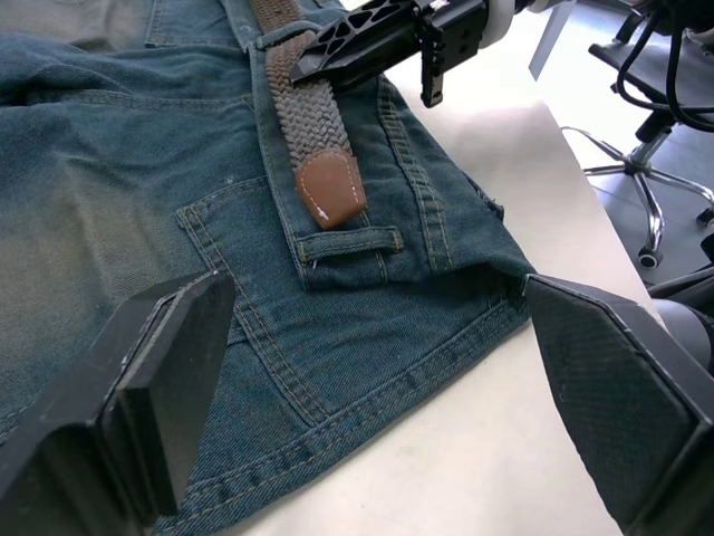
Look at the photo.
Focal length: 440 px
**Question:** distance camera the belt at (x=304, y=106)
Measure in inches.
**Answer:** The camera sees the belt at (x=304, y=106) at a depth of 10.3 inches.

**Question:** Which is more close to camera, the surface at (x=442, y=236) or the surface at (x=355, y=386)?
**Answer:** Of the surface at (x=442, y=236) and the surface at (x=355, y=386), the lower depth value goes to the surface at (x=355, y=386).

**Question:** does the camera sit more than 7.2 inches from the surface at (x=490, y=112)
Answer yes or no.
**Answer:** yes

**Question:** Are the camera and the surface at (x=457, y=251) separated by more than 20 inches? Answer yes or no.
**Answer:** no

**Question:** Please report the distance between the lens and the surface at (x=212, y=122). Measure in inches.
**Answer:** The estimated depth of the surface at (x=212, y=122) from the camera is 11.6 inches.

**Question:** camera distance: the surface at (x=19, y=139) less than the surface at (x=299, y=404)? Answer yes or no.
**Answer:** no

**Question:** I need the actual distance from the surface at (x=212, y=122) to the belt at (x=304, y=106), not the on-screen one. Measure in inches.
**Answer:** A string stretched from the surface at (x=212, y=122) to the belt at (x=304, y=106) would measure 2.9 inches.

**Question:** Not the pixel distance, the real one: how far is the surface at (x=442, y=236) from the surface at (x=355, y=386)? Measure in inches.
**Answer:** Between the surface at (x=442, y=236) and the surface at (x=355, y=386), the distance is 3.7 inches.

